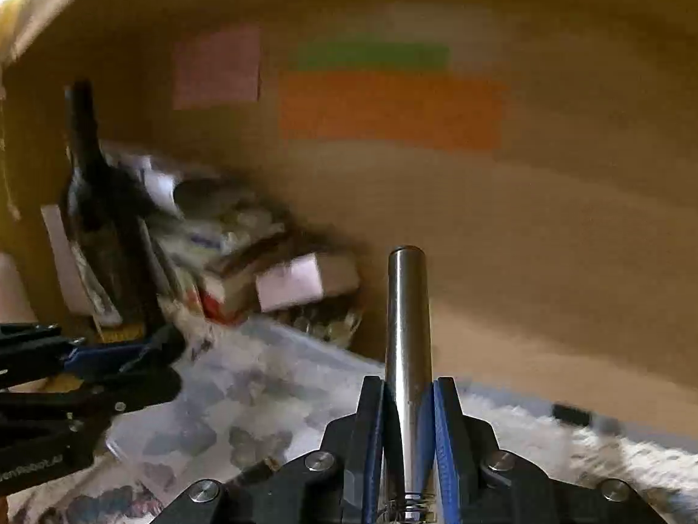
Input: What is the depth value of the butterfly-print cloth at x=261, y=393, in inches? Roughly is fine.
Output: Around 12 inches.
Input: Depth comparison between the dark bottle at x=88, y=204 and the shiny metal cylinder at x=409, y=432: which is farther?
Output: The dark bottle.
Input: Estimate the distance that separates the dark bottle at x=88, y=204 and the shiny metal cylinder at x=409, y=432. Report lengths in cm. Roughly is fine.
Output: Approximately 31 centimetres.
